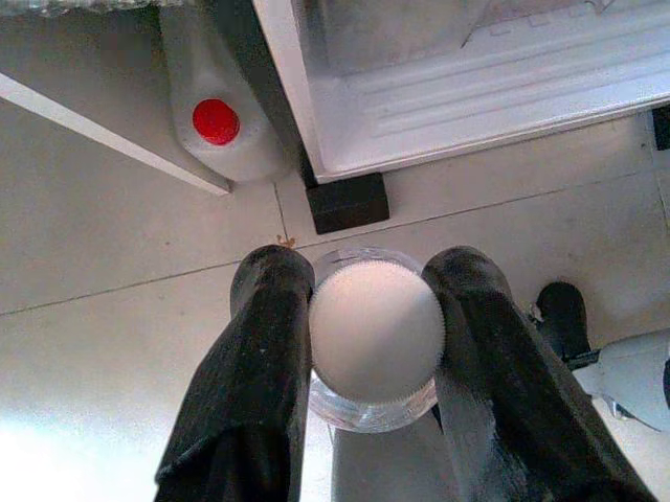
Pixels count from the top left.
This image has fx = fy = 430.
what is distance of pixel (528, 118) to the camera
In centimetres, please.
52 centimeters, roughly.
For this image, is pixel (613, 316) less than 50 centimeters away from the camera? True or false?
False
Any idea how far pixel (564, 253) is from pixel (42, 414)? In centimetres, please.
Around 86 centimeters, point to point.
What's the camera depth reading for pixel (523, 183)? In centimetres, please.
About 62 centimeters from the camera.
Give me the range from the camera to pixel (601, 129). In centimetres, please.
62 centimeters, roughly.
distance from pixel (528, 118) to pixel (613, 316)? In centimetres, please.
I'd say 33 centimeters.
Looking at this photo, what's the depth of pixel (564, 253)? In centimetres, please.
Around 62 centimeters.
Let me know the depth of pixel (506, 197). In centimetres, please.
62 centimeters, roughly.
